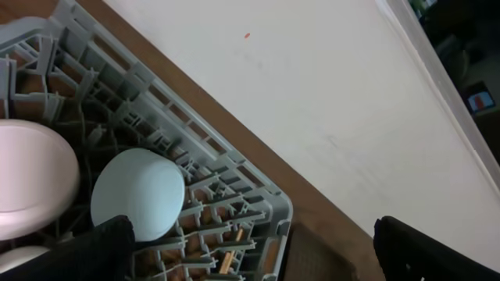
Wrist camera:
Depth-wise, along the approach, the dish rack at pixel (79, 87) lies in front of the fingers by 26.3 centimetres.
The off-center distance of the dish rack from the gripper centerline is 23.1 centimetres to the left.
